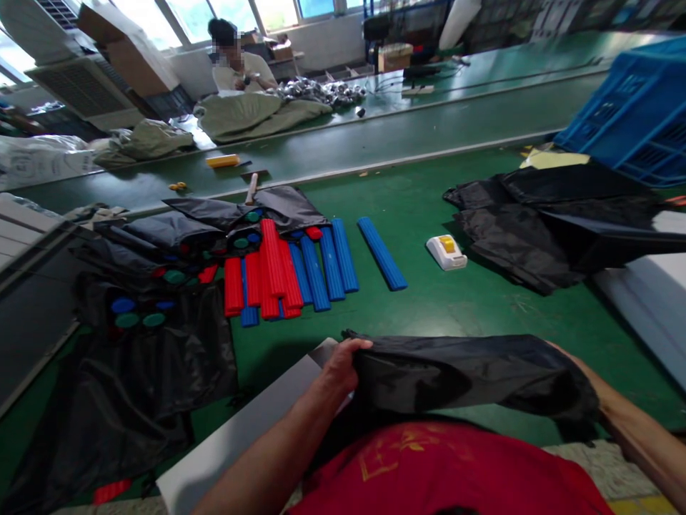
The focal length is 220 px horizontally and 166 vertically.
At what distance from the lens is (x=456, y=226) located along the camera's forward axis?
24.29 inches

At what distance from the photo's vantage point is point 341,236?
651 mm

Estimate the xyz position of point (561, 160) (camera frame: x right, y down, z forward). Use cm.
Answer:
(76.1, -44.9, 75.8)

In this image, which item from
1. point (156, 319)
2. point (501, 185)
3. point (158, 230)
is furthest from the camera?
point (501, 185)

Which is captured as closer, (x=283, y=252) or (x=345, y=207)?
(x=283, y=252)

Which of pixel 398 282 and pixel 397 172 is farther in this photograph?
pixel 397 172

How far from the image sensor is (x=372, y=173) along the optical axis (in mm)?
883

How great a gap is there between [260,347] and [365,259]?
0.387 meters

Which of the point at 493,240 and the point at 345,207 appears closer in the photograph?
the point at 493,240

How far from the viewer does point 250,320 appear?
20.69 inches

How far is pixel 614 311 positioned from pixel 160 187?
168.8 centimetres

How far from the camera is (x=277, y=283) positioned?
503mm

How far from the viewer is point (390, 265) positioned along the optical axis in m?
0.567

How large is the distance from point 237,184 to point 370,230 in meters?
0.760

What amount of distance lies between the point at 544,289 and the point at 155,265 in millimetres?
895

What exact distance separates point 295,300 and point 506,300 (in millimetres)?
481

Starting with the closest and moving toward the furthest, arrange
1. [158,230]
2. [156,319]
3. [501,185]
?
[156,319] < [158,230] < [501,185]

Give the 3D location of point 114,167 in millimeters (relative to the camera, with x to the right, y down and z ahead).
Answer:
(-1390, -725, 1262)

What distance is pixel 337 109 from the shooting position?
142.1 cm

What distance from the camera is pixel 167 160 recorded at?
133.7cm

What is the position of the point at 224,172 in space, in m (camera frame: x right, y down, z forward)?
(-0.606, -0.570, 1.074)

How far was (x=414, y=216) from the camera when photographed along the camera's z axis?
695 mm

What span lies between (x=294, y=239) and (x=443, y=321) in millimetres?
470
